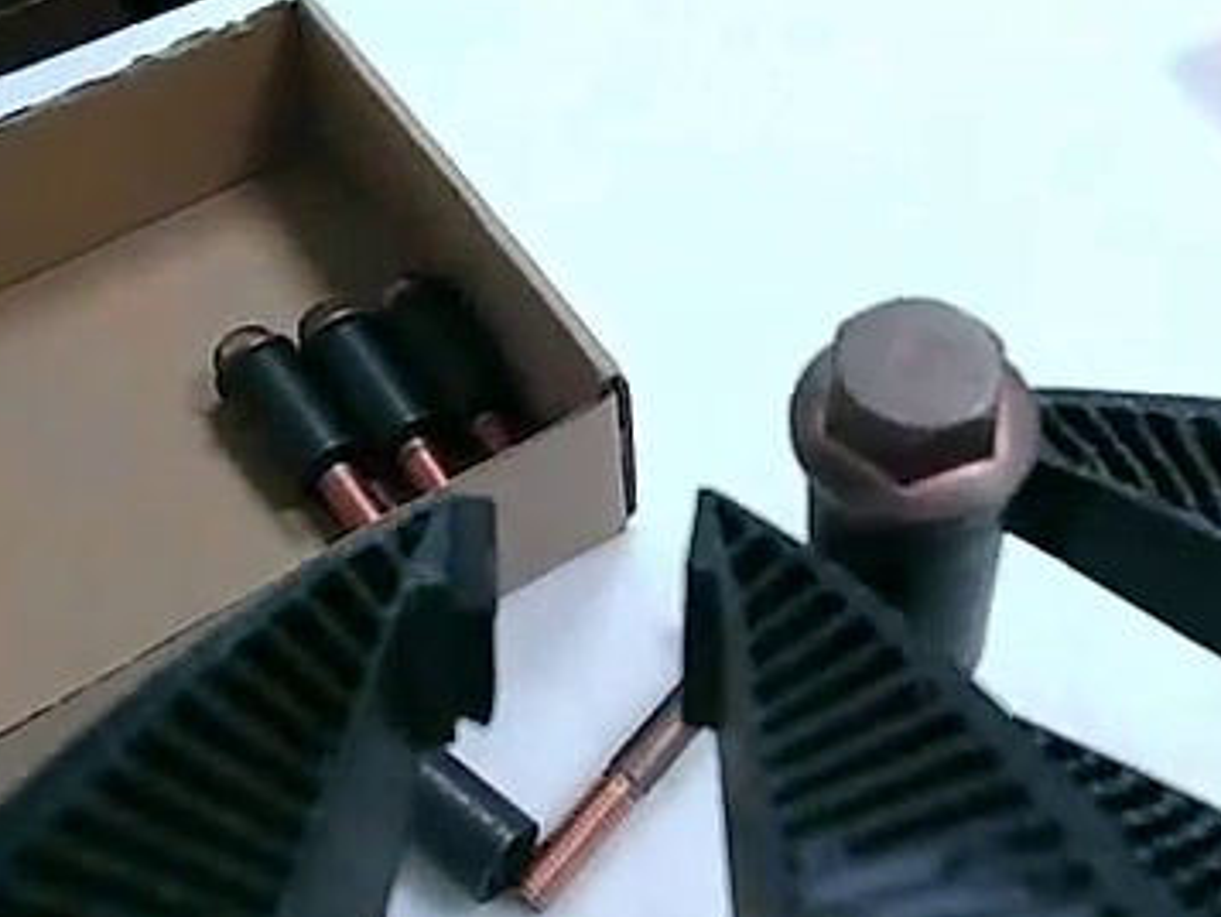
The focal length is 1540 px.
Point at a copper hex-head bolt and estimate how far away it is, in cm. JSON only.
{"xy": [911, 419], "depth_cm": 12.9}
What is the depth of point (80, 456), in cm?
36.6
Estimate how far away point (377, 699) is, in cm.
10.9
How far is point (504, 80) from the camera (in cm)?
44.3
